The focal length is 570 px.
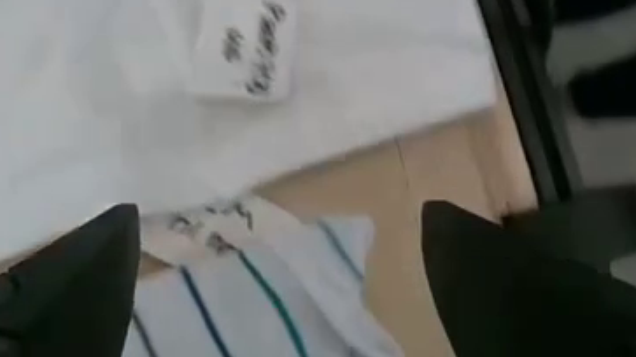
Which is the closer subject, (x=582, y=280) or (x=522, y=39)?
(x=582, y=280)

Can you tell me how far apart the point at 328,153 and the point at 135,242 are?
0.115 metres

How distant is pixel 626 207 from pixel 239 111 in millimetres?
160

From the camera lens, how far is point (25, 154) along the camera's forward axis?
0.166 metres

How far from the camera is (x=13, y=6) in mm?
171

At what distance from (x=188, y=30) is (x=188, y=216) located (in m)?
0.067

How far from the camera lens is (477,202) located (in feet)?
0.756

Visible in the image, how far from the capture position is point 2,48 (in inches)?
6.61

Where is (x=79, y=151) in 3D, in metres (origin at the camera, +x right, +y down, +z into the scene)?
(-0.075, -0.008, 0.169)

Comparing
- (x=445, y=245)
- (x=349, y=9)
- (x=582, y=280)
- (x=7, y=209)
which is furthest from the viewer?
(x=349, y=9)

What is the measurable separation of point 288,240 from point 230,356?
41 mm

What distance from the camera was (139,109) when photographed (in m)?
0.178

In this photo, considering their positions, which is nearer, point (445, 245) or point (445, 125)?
point (445, 245)

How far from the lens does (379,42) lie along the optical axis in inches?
8.63

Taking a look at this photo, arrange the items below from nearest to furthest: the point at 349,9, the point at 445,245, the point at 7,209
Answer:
the point at 445,245 < the point at 7,209 < the point at 349,9

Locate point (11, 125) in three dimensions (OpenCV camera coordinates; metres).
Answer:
(-0.097, -0.016, 0.166)

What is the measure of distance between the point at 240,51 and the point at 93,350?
13.9 centimetres

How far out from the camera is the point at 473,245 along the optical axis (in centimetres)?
9.4

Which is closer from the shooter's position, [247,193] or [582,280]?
[582,280]

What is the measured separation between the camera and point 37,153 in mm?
167

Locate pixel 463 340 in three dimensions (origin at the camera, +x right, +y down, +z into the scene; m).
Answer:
(0.023, 0.026, 0.099)

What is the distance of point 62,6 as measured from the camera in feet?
0.582
